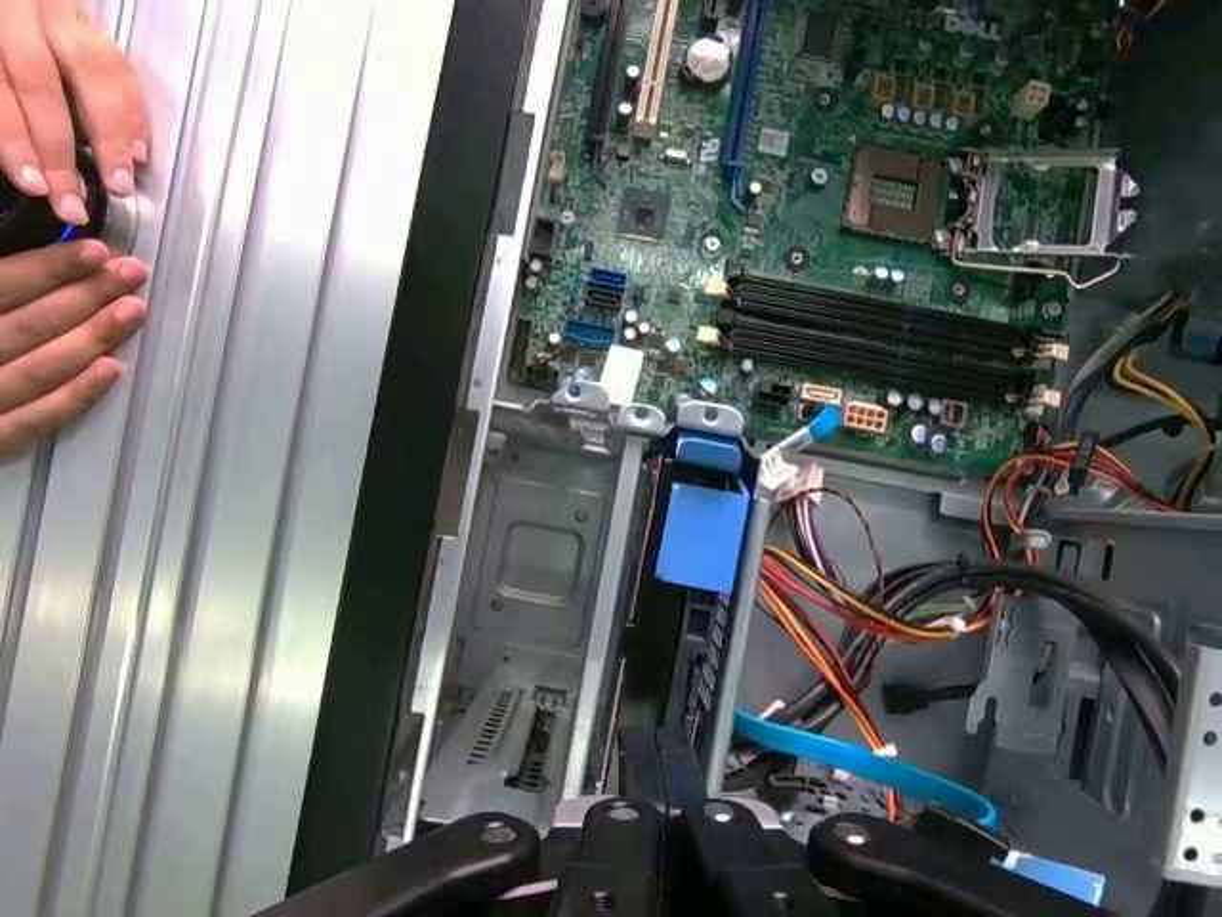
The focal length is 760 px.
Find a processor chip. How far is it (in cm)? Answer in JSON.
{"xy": [892, 186], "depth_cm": 34.1}
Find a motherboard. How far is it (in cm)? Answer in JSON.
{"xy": [757, 186], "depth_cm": 33.1}
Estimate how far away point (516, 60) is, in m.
0.185
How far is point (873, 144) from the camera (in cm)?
34.2
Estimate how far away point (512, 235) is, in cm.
19.0
